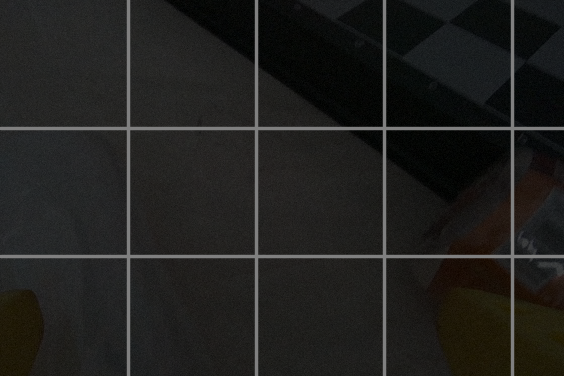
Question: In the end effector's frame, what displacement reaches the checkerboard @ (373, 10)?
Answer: Right: 0.070 m; up: 0.054 m; forward: 0.148 m.

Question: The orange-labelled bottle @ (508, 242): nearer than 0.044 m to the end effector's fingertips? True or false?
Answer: False.

